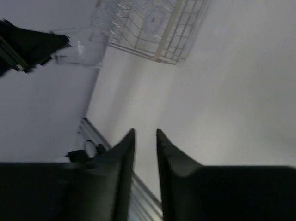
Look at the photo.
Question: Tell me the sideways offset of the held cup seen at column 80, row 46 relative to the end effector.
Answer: Best guess: 12.1 cm to the left.

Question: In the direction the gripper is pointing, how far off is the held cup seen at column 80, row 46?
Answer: Still 21.7 cm.

